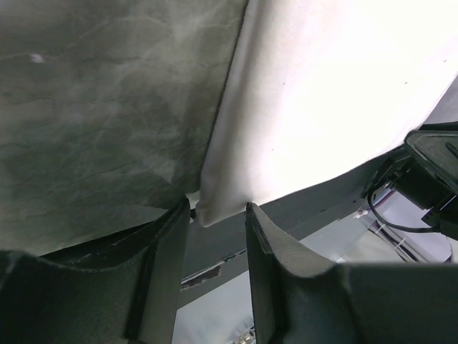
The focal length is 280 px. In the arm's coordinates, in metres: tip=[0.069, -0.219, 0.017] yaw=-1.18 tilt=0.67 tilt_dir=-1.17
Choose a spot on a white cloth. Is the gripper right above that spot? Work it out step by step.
White cloth: pixel (333, 78)
Where the gripper would land: (216, 207)
Error right in the picture ≈ 0.068 m
Error up in the picture ≈ 0.052 m
Picture right, in the arm's axes = (cos(yaw), sin(yaw)) = (cos(-1.18), sin(-1.18)) = (0.381, -0.925)
Picture up, in the arm's axes = (-sin(yaw), cos(yaw)) = (0.925, 0.381)
Move = error right × picture right + error up × picture up = 0.068 × (0.381, -0.925) + 0.052 × (0.925, 0.381) = (0.074, -0.043) m
New position = tip + move = (0.069, -0.219) + (0.074, -0.043) = (0.143, -0.262) m
Distance to move = √(0.074² + (-0.043)²) = 0.086 m
Lined up (within 0.02 m)? 0.086 ≥ 0.02, so no
